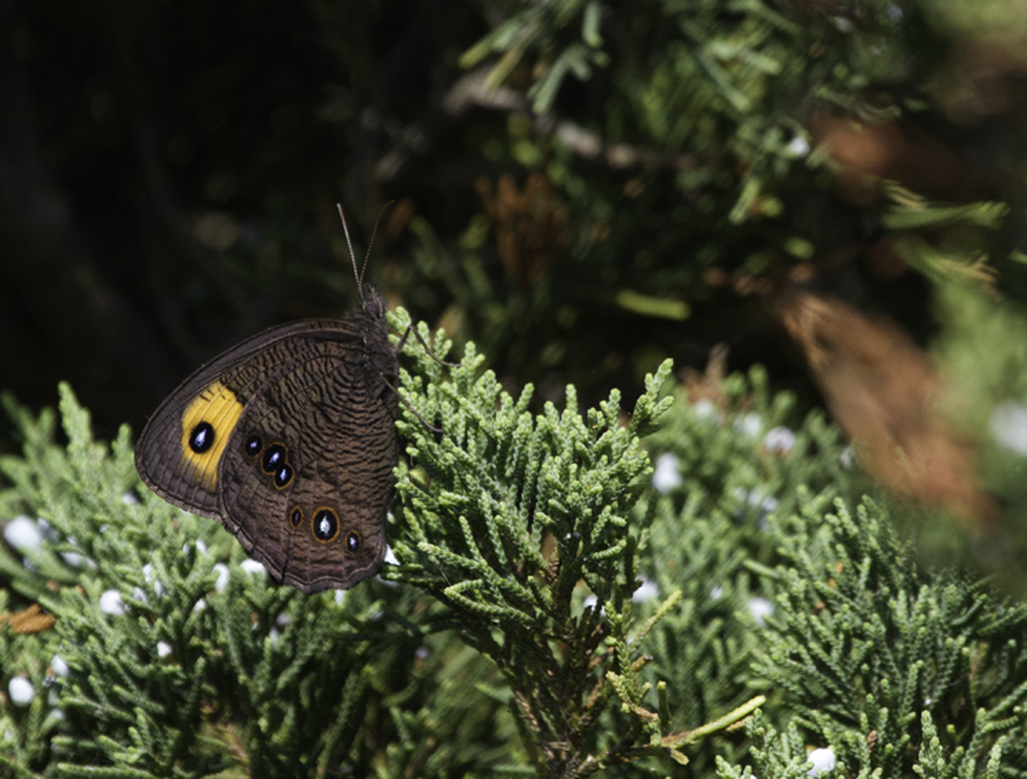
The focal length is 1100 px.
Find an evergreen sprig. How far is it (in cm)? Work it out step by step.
Position in the image: (534, 550)
Opposite edges: (469, 348), (606, 764)
Size in pixels = sqrt((606 - 469)^2 + (764 - 348)^2) = 438 px
Real size ≈ 4.2 cm
Distance = focal length * real size / size in pixels = 1100 * 4.2 / 438 = 10.5 cm
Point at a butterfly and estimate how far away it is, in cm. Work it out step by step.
Position in the image: (290, 444)
Opposite edges: (250, 552), (375, 224)
Size in pixels = sqrt((375 - 250)^2 + (552 - 224)^2) = 351 px
Real size ≈ 4.0 cm
Distance = focal length * real size / size in pixels = 1100 * 4.0 / 351 = 12.5 cm
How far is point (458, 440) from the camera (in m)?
0.109
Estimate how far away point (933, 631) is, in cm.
10.8
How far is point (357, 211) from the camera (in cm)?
17.9
